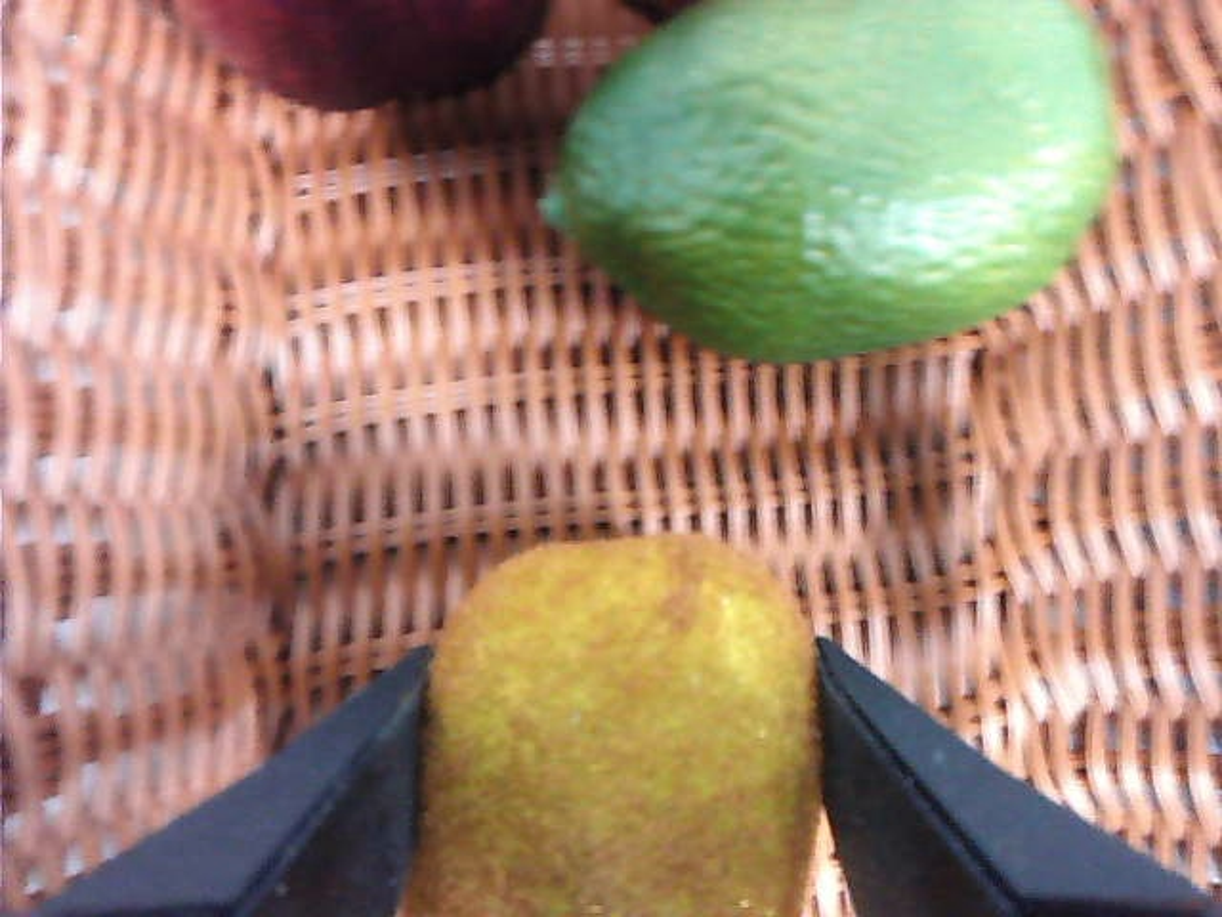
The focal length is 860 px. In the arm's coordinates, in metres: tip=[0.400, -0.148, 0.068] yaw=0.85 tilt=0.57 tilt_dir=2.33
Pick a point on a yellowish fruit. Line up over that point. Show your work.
Yellowish fruit: pixel (621, 734)
Spot straight below the gripper: (632, 668)
Offset right in the picture ≈ -0.003 m
Offset up in the picture ≈ -0.006 m
Picture right, in the arm's axes = (cos(yaw), sin(yaw)) = (cos(0.85), sin(0.85)) = (0.660, 0.751)
Picture up, in the arm's axes = (-sin(yaw), cos(yaw)) = (-0.751, 0.660)
Move = offset right × picture right + offset up × picture up = -0.003 × (0.660, 0.751) + (-0.006) × (-0.751, 0.660) = (0.003, -0.006) m
Goal = tip + move = (0.400, -0.148) + (0.003, -0.006) = (0.403, -0.154) m
Length of the move = √(0.003² + (-0.006)²) = 0.007 m
Lined up before the move (within 0.02 m)? 0.007 < 0.02, so yes
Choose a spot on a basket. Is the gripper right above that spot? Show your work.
Basket: pixel (230, 480)
Spot straight below the gripper: (632, 668)
Offset right in the picture ≈ -0.065 m
Offset up in the picture ≈ 0.030 m
Picture right, in the arm's axes = (cos(yaw), sin(yaw)) = (cos(0.85), sin(0.85)) = (0.660, 0.751)
Picture up, in the arm's axes = (-sin(yaw), cos(yaw)) = (-0.751, 0.660)
Move = offset right × picture right + offset up × picture up = -0.065 × (0.660, 0.751) + 0.030 × (-0.751, 0.660) = (-0.065, -0.029) m
Goal = tip + move = (0.400, -0.148) + (-0.065, -0.029) = (0.335, -0.177) m
Length of the move = √((-0.065)² + (-0.029)²) = 0.071 m
Lined up (within 0.02 m)? 0.071 ≥ 0.02, so no
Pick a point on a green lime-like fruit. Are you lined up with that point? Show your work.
Green lime-like fruit: pixel (841, 174)
Spot straight below the gripper: (632, 668)
Offset right in the picture ≈ 0.027 m
Offset up in the picture ≈ 0.065 m
Picture right, in the arm's axes = (cos(yaw), sin(yaw)) = (cos(0.85), sin(0.85)) = (0.660, 0.751)
Picture up, in the arm's axes = (-sin(yaw), cos(yaw)) = (-0.751, 0.660)
Move = offset right × picture right + offset up × picture up = 0.027 × (0.660, 0.751) + 0.065 × (-0.751, 0.660) = (-0.031, 0.063) m
Goal = tip + move = (0.400, -0.148) + (-0.031, 0.063) = (0.369, -0.085) m
Length of the move = √((-0.031)² + 0.063²) = 0.070 m
Lined up (within 0.02 m)? 0.070 ≥ 0.02, so no
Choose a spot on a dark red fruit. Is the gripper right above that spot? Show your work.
Dark red fruit: pixel (361, 37)
Spot straight below the gripper: (632, 668)
Offset right in the picture ≈ -0.040 m
Offset up in the picture ≈ 0.090 m
Picture right, in the arm's axes = (cos(yaw), sin(yaw)) = (cos(0.85), sin(0.85)) = (0.660, 0.751)
Picture up, in the arm's axes = (-sin(yaw), cos(yaw)) = (-0.751, 0.660)
Move = offset right × picture right + offset up × picture up = -0.040 × (0.660, 0.751) + 0.090 × (-0.751, 0.660) = (-0.094, 0.029) m
Goal = tip + move = (0.400, -0.148) + (-0.094, 0.029) = (0.306, -0.119) m
Length of the move = √((-0.094)² + 0.029²) = 0.098 m
Lined up (within 0.02 m)? 0.098 ≥ 0.02, so no
